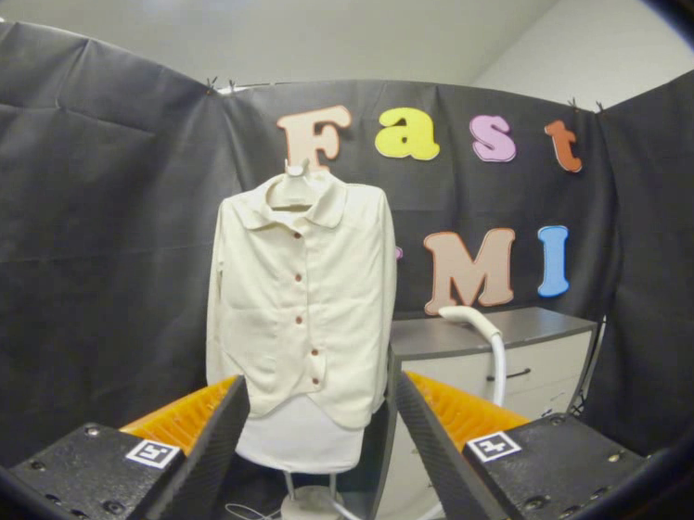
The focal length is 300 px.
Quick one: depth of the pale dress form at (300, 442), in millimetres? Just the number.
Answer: 566
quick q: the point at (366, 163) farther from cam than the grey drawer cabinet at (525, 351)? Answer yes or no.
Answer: yes
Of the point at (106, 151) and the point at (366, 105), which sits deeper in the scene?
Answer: point at (366, 105)
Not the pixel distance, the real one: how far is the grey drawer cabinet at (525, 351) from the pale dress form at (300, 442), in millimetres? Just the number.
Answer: 552
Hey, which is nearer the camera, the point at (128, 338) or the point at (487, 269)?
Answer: point at (128, 338)
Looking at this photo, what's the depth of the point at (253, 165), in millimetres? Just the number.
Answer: 990
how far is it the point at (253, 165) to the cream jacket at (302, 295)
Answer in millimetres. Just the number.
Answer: 633
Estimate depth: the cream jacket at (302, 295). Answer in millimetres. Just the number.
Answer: 636
